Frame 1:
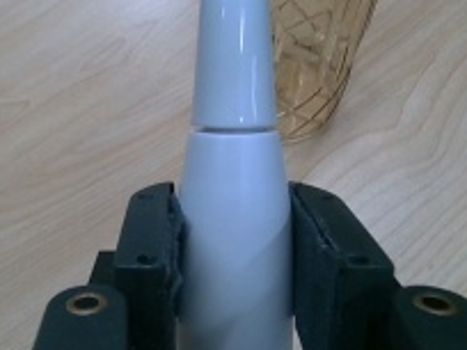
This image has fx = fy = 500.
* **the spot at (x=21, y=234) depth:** 9.5 inches.
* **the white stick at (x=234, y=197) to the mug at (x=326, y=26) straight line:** 5.6 inches.
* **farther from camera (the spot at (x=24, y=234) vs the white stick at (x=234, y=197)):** The spot at (x=24, y=234).
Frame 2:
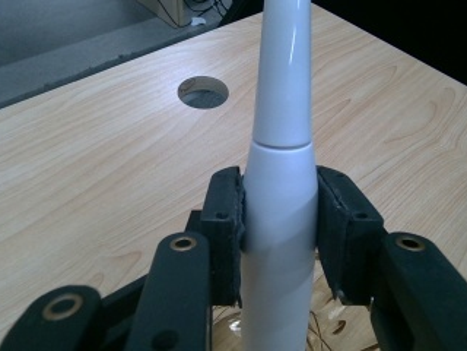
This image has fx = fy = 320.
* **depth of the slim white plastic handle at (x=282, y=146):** 3.4 inches.
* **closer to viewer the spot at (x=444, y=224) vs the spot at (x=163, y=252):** The spot at (x=163, y=252).
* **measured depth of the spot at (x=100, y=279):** 7.7 inches.
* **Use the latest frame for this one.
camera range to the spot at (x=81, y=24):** 57.1 inches.
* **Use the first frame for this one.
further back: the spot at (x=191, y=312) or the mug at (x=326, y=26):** The mug at (x=326, y=26).
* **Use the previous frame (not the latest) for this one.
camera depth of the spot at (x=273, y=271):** 3.7 inches.
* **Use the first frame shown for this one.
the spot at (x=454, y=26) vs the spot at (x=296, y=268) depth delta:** 8.8 inches.
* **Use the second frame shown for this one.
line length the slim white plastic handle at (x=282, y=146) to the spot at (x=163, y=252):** 1.6 inches.
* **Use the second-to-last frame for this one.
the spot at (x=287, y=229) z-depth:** 3.8 inches.
